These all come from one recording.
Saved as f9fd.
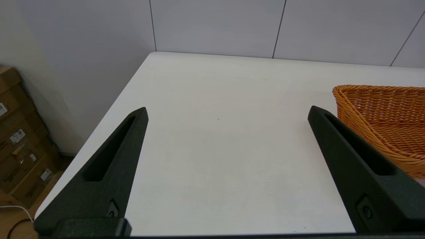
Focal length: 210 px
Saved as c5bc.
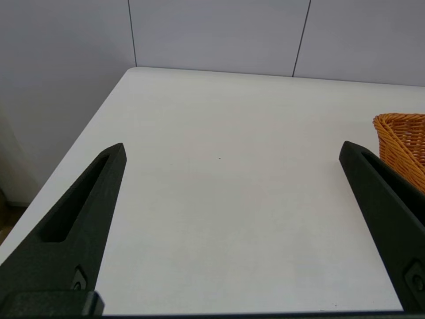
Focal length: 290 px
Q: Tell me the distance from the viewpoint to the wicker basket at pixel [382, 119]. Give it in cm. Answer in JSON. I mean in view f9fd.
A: {"answer_cm": 46.2}
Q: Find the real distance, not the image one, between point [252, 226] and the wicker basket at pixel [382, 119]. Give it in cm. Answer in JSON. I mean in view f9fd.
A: {"answer_cm": 38.7}
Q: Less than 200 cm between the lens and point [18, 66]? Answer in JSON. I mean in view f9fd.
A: {"answer": true}
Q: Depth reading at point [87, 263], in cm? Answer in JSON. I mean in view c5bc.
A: {"answer_cm": 8.0}
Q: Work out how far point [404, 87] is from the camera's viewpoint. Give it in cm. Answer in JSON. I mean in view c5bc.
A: {"answer_cm": 71.1}
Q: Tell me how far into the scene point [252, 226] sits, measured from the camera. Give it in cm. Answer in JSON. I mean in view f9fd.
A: {"answer_cm": 28.7}
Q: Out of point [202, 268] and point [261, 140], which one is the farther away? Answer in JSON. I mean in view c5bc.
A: {"answer": "point [261, 140]"}
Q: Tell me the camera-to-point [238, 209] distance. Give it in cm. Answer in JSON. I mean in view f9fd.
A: {"answer_cm": 30.4}
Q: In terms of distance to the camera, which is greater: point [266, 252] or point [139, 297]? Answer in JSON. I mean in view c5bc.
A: {"answer": "point [266, 252]"}
